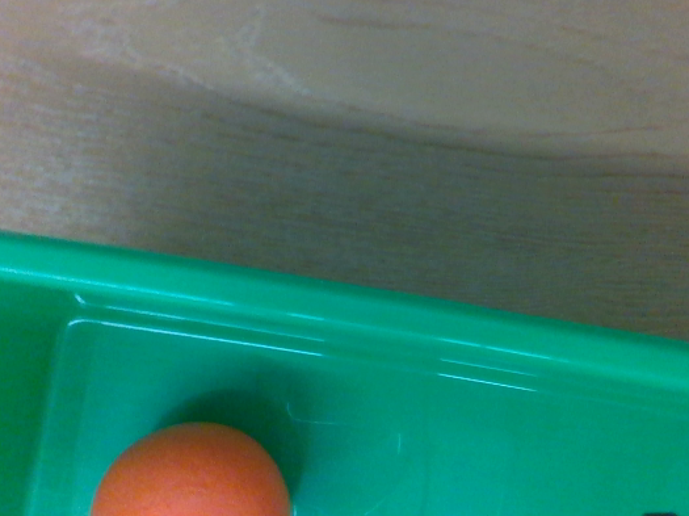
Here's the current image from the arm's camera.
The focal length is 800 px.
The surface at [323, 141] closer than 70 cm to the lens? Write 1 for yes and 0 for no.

1

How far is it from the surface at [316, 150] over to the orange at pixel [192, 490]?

15 cm

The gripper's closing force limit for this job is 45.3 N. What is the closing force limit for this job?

45.3 N

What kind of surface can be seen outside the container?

It is a light brown surface with a wood look.

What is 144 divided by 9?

16

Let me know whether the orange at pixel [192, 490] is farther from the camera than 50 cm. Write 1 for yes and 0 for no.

0

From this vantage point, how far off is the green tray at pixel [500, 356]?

23 cm

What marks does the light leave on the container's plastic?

It leaves thin, pale streaks of reflection along the rim and inner edge.

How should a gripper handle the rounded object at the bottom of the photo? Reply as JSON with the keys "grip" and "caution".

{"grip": "close gently around opposite sides", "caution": "avoid squeezing hard, since it may be delicate and could roll"}

